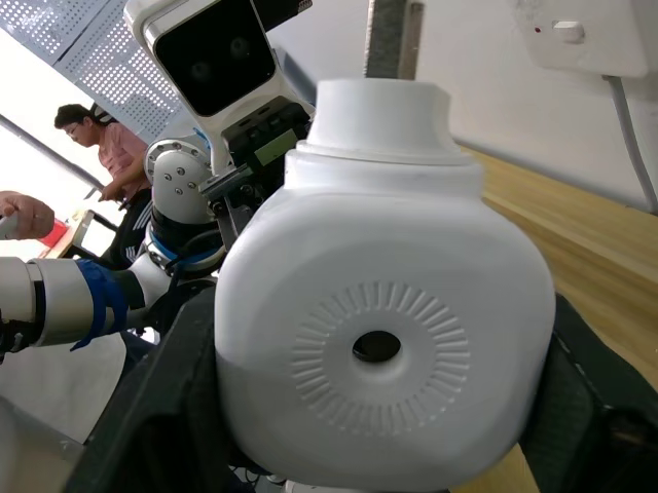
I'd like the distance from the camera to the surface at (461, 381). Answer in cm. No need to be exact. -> 7
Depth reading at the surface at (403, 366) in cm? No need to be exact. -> 7
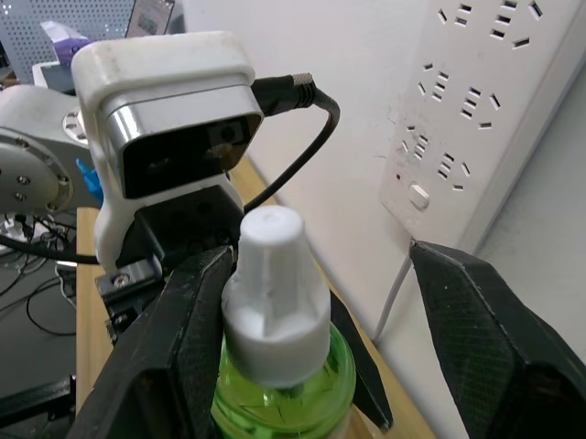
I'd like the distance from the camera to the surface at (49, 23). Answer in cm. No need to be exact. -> 92
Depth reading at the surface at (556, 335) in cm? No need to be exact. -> 6
